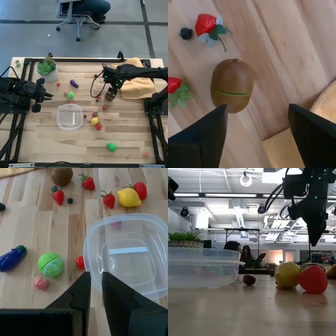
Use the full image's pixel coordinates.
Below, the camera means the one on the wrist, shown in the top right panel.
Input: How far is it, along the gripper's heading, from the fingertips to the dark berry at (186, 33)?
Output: 10.3 centimetres
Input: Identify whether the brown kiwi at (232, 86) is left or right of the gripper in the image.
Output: left
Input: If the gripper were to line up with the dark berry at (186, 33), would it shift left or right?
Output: left
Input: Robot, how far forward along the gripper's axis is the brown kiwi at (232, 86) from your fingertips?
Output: 5.8 centimetres
